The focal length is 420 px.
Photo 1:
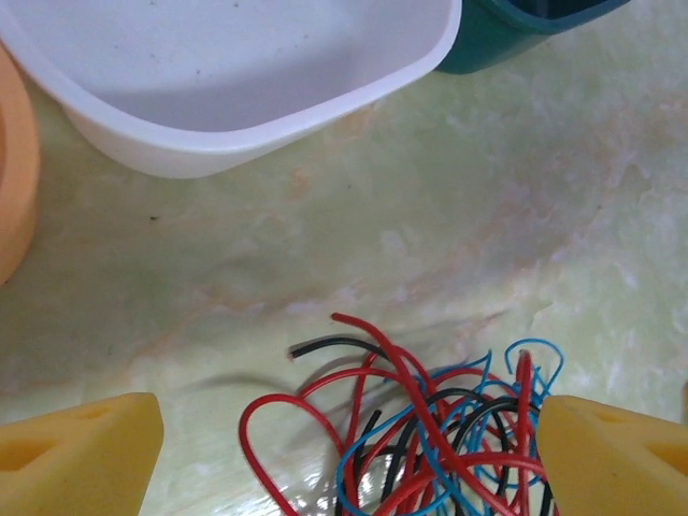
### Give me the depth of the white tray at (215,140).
116 millimeters

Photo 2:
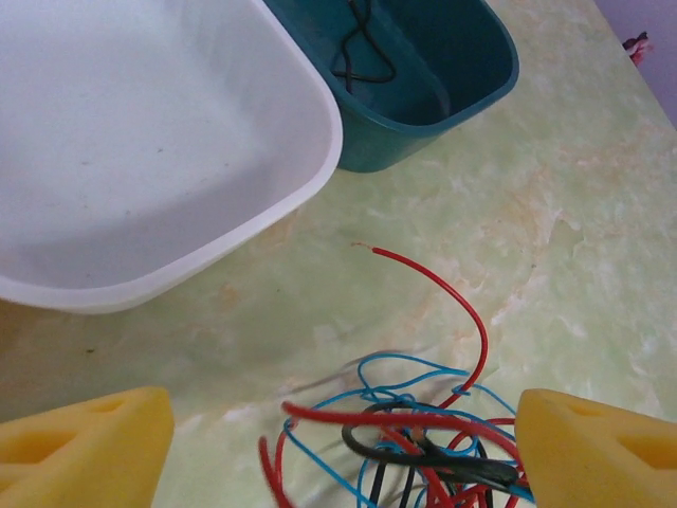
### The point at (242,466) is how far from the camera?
188 millimeters

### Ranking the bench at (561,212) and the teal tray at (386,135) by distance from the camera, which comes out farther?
the bench

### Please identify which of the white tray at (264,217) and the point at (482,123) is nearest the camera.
the white tray at (264,217)

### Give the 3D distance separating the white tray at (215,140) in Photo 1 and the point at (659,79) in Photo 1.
409 millimeters

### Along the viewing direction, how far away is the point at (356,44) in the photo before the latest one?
212 millimeters

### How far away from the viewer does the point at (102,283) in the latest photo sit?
189 millimeters

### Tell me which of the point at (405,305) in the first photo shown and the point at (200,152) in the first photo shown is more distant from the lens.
the point at (405,305) in the first photo shown

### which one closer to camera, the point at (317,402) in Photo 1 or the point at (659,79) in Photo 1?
the point at (317,402) in Photo 1

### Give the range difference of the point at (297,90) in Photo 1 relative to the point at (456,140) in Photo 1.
-44 millimeters

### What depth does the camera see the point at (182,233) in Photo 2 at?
212 millimeters

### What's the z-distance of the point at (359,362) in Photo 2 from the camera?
228 millimeters

